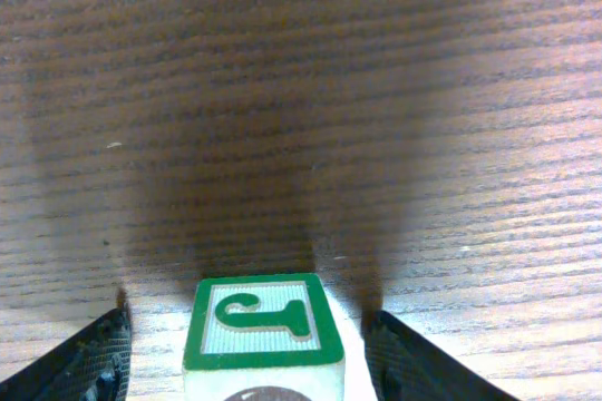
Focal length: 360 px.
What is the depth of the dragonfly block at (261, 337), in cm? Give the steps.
Physical size ≈ 2.9 cm
Edge pixels: (187, 337), (339, 337)
Size in pixels = 339 - 187 = 152 px
Distance from the camera = focal length × physical size / size in pixels = 360 × 2.9 / 152 = 6.9 cm
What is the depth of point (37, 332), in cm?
9.7
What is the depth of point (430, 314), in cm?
9.5
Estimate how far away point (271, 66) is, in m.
0.073
